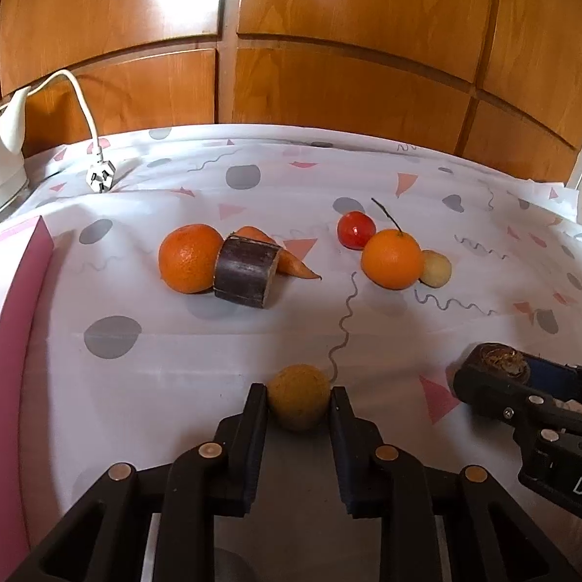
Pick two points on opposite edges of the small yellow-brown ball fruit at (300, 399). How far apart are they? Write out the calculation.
Real span ≈ 2.7 cm
Endpoints: (295, 364), (305, 432)
Span in the image = √((305 - 295)² + (432 - 364)²) = 69 px
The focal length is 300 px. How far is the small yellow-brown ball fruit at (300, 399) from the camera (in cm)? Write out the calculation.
Distance from the camera = focal length × real span / span in the image = 300 × 2.7 / 69 = 11.7 cm
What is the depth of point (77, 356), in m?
0.119
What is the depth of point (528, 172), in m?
0.422
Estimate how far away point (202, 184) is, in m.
0.241
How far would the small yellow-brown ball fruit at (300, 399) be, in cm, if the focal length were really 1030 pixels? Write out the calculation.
Distance from the camera = focal length × real span / span in the image = 1030 × 2.7 / 69 = 40.3 cm
